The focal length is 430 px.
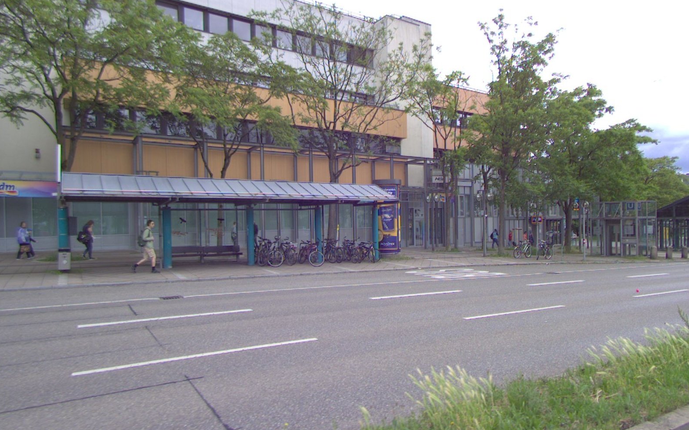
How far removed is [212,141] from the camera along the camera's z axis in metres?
26.9

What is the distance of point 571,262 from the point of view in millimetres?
21652

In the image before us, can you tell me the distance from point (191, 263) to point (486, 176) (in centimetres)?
2470

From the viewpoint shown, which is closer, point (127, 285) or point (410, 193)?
point (127, 285)

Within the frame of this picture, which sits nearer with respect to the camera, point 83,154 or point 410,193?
point 83,154

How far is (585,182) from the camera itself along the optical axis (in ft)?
86.3

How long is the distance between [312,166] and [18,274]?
65.7ft

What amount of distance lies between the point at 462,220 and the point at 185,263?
27674 mm

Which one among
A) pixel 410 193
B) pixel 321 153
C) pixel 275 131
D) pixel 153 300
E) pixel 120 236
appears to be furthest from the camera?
pixel 410 193

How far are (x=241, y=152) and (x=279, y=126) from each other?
9.49 metres

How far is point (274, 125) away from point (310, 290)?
9.74 meters

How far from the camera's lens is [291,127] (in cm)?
2001

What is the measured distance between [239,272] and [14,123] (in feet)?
58.7

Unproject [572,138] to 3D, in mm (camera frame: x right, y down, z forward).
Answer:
(15811, -5098, 29625)

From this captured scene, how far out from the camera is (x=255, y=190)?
16.8 m

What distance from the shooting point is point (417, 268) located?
706 inches

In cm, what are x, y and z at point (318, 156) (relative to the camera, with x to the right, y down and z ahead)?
(-186, -409, 3102)

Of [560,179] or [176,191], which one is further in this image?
[560,179]

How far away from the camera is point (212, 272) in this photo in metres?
14.7

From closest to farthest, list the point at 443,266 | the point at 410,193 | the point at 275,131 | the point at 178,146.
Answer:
the point at 443,266 < the point at 275,131 < the point at 178,146 < the point at 410,193

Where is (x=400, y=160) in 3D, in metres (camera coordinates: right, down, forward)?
(4.55, -4.28, 35.08)

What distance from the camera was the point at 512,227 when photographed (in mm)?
42560

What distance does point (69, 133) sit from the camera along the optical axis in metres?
18.3
